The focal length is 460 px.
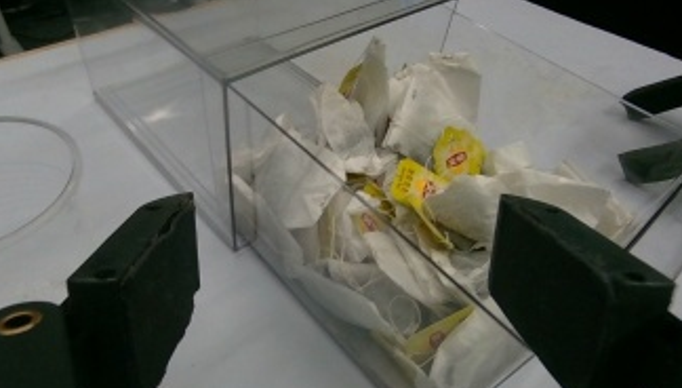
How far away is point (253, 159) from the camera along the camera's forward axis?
7.94 inches

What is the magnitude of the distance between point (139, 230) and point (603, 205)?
192mm

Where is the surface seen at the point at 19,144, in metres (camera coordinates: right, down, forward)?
(-0.127, -0.020, 0.170)

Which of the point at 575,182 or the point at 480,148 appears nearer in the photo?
the point at 575,182

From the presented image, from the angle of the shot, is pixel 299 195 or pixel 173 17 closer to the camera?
pixel 299 195

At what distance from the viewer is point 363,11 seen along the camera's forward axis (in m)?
0.236

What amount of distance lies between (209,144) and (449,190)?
4.43 inches

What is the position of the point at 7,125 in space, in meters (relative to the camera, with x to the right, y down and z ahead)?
(-0.129, -0.027, 0.165)

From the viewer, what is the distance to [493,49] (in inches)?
9.86

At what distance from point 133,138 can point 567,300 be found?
28.7 centimetres

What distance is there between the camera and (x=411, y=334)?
169 millimetres

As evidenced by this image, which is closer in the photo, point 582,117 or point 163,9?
point 582,117

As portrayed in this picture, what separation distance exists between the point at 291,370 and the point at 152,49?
165 mm

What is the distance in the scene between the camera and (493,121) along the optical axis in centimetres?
27.2

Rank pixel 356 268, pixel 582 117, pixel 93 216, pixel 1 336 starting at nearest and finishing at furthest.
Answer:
1. pixel 1 336
2. pixel 356 268
3. pixel 582 117
4. pixel 93 216

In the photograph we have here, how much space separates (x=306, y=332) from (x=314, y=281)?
33 millimetres

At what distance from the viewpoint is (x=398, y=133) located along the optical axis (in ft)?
0.771

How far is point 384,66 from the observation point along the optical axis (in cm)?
23.6

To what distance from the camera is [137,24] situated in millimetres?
211

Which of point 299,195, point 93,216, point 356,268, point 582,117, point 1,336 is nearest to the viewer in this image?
point 1,336

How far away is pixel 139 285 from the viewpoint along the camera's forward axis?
70 millimetres

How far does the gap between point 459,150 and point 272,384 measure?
0.153 meters

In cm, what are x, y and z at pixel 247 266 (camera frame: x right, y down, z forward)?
(-5.2, 4.0, 24.7)
